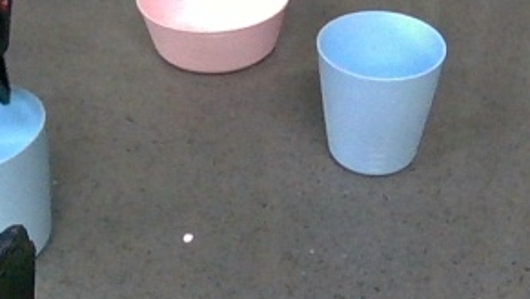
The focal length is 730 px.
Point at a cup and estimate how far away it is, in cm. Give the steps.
Location: (383, 57)
Edges: (381, 11), (381, 174)
Size in pixels = 174 - 11 = 163 px
True size ~ 10.4 cm
Distance from the camera = focal length * true size / size in pixels = 730 * 10.4 / 163 = 46.6 cm
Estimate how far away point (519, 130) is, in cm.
49.9
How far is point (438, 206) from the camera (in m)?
0.44
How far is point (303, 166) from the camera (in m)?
0.47
